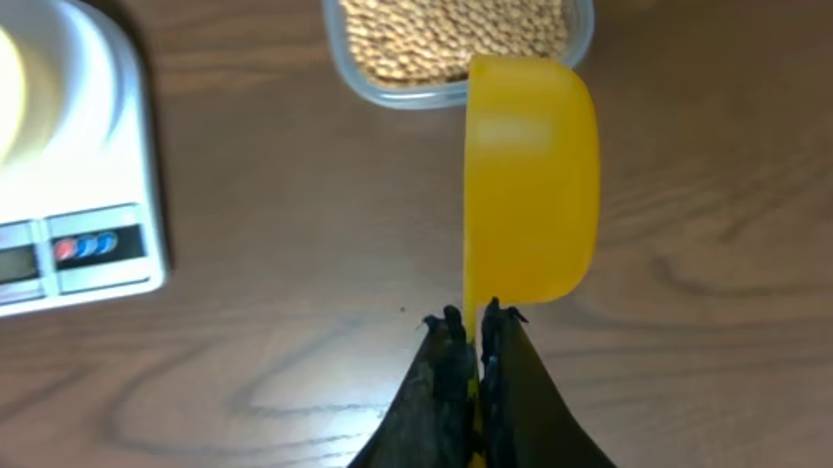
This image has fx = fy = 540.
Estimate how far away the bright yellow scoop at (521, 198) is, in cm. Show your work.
Actual span ≈ 2.8 cm
Edges: (464, 198), (598, 199)
Span in pixels = √((598 − 464)² + (199 − 198)²) = 134 px
Distance = focal length × actual span ÷ span in pixels = 540 × 2.8 ÷ 134 = 11.3 cm
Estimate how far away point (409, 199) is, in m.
0.39
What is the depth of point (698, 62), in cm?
39.3
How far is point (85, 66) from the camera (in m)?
0.36
